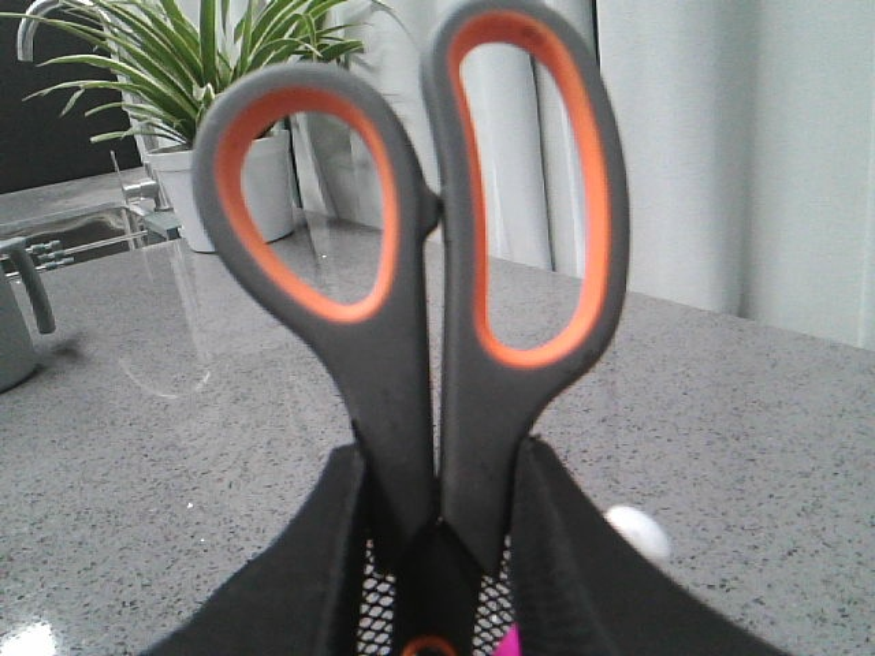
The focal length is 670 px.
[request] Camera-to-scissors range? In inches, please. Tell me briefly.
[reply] It's 4.1 inches away.
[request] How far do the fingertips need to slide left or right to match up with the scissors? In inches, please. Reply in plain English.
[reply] 0.3 inches to the right to line up with the scissors.
